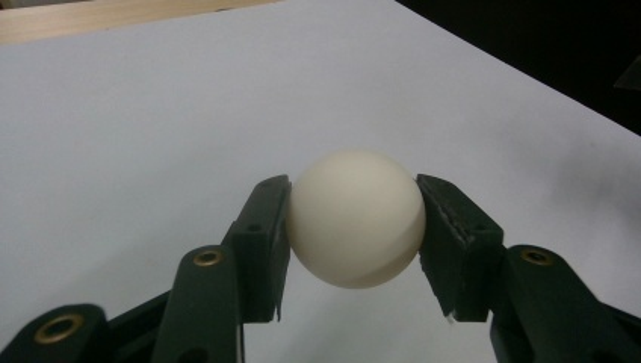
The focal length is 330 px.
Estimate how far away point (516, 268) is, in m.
0.062
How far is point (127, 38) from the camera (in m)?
0.296
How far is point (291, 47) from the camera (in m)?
0.349
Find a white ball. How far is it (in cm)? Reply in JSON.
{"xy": [357, 207], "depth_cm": 6.8}
